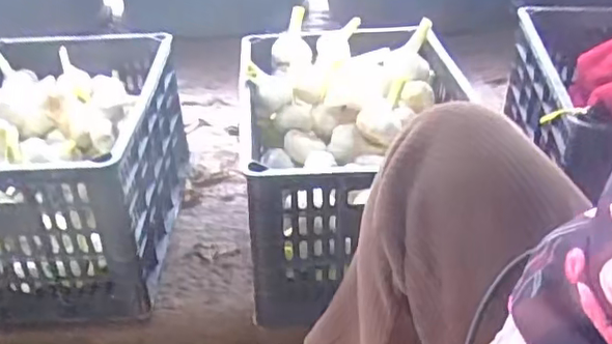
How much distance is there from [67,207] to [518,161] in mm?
497

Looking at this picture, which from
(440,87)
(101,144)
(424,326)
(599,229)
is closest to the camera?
(599,229)

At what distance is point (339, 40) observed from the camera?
1112mm

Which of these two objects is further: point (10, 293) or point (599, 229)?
point (10, 293)

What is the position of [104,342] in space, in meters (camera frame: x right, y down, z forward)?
(-0.273, 0.231, 0.834)

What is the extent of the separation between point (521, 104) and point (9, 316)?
2.974 feet

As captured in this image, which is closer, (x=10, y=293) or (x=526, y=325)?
(x=526, y=325)

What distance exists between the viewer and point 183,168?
3.650 ft

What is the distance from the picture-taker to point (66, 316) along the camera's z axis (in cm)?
80.9

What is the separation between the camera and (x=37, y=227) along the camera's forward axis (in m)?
0.737

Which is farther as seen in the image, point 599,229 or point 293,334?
point 293,334

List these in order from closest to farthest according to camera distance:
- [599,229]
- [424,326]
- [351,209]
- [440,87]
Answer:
[599,229] → [424,326] → [351,209] → [440,87]

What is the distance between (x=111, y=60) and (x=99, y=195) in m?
0.525

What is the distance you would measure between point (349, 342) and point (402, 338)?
0.273 ft

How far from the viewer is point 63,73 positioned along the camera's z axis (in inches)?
40.85

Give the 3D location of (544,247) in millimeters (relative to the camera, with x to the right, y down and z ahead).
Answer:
(138, 44, 362)

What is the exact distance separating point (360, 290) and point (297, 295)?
28.0cm

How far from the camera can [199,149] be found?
1270 millimetres

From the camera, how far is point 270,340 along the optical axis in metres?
0.833

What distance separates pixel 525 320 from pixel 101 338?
648 mm

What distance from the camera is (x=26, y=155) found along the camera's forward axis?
2.953 feet

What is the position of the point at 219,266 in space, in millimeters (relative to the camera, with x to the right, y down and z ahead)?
(-127, 140, 914)

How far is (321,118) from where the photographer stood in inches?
36.10
